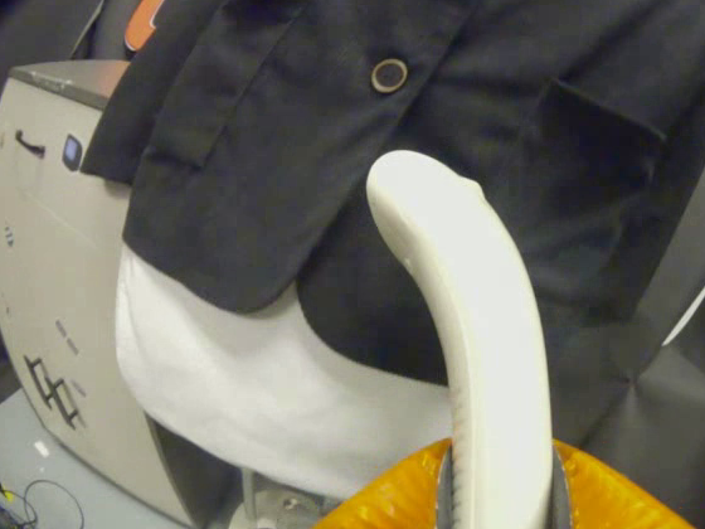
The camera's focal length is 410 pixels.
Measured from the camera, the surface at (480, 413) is 10.2 centimetres away.
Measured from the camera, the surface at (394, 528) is 8.0 centimetres away.
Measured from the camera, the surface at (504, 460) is 9.2 centimetres away.
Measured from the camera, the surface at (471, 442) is 9.9 centimetres away.
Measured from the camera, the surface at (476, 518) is 8.5 centimetres away.
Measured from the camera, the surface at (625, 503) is 6.9 centimetres away.
